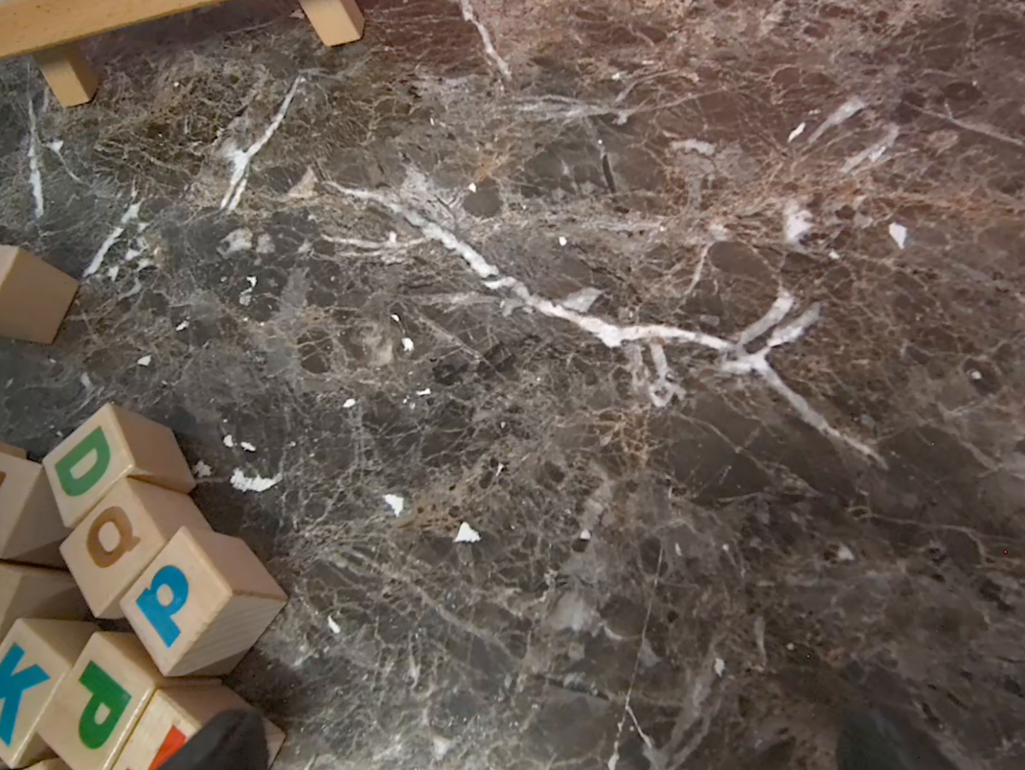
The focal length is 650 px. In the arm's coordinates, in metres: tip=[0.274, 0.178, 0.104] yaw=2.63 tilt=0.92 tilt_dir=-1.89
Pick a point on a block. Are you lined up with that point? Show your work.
Block: pixel (201, 603)
Where the gripper would land if it went straight down: (627, 718)
Error right in the image ≈ -0.120 m
Error up in the image ≈ 0.026 m
Image right, in the arm's axes = (cos(yaw), sin(yaw)) = (cos(2.63), sin(2.63)) = (-0.872, 0.490)
Image up, in the arm's axes = (-sin(yaw), cos(yaw)) = (-0.490, -0.872)
Move = error right × image right + error up × image up = -0.120 × (-0.872, 0.490) + 0.026 × (-0.490, -0.872) = (0.092, -0.081) m
Target = tip + move = (0.274, 0.178) + (0.092, -0.081) = (0.366, 0.097) m
Length of the move = √(0.092² + (-0.081)²) = 0.123 m
Lined up (within 0.02 m)? 0.123 ≥ 0.02, so no
